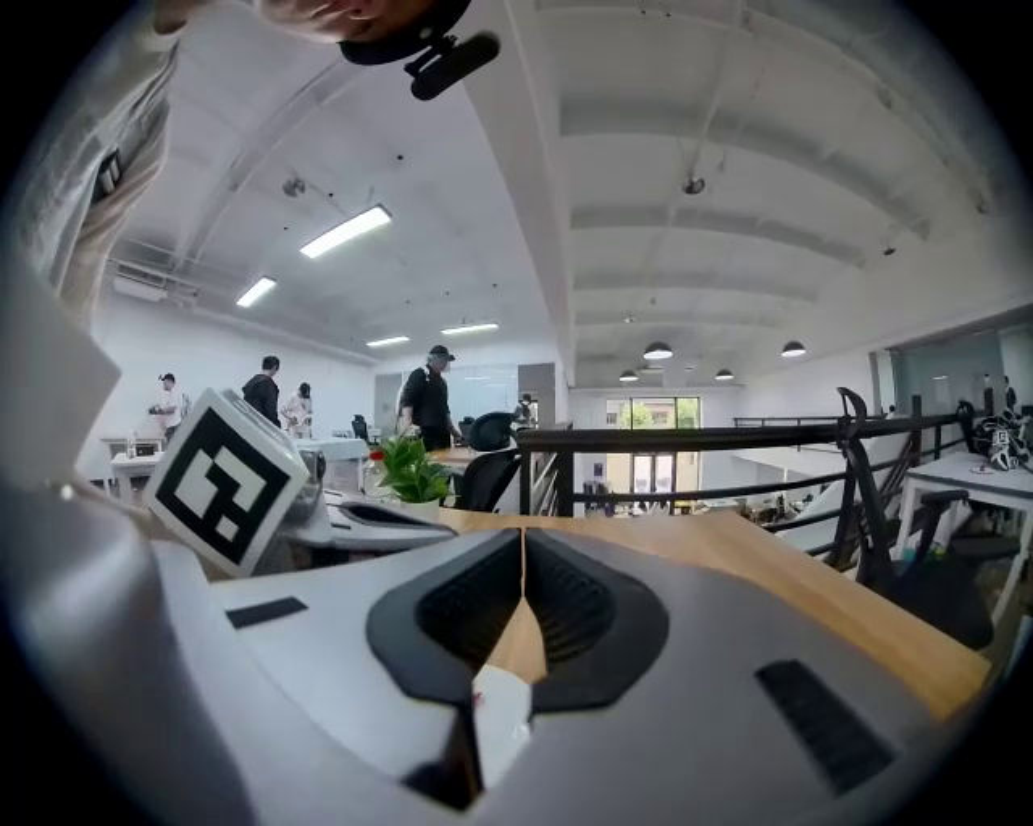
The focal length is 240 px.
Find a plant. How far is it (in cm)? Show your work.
Pixel: (417, 479)
Edge pixels: (416, 439), (416, 502)
Size in the image = 502 - 439 = 63 px
Physical size ≈ 16.3 cm
Distance from the camera = focal length · physical size / size in the image = 240 · 16.3 / 63 = 62.1 cm
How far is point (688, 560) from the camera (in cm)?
42.3
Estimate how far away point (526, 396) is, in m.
5.727
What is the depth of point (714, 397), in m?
6.060
